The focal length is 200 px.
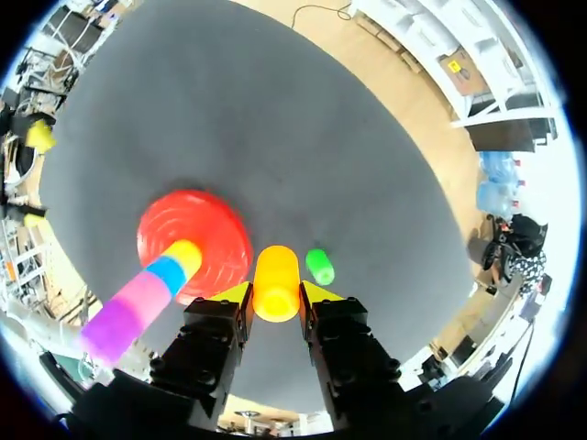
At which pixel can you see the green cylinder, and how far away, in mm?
[320, 266], 217 mm

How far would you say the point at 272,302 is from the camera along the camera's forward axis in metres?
0.091

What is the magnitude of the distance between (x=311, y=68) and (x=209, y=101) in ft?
0.467

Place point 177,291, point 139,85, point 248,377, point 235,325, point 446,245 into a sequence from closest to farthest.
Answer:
point 235,325 → point 177,291 → point 139,85 → point 446,245 → point 248,377

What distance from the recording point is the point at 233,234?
0.226m

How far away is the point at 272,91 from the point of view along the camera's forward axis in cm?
21.1

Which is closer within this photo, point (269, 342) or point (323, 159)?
point (323, 159)

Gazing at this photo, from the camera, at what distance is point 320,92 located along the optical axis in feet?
0.697

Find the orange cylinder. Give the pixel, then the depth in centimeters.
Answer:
(276, 281), 9.9 centimeters

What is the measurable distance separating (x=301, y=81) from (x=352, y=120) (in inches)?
3.35

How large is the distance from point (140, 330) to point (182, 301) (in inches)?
6.12

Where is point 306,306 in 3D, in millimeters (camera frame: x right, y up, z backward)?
(12, -45, -86)

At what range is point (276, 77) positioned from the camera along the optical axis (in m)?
0.206

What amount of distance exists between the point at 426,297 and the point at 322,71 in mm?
440

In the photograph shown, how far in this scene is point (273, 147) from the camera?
0.226 m

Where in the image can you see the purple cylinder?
[113, 328]

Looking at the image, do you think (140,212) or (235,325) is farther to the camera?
(140,212)

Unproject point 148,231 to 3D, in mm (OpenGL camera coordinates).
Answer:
(-184, -24, -219)

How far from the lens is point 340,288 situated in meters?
0.270

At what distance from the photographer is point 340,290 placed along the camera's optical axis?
271mm
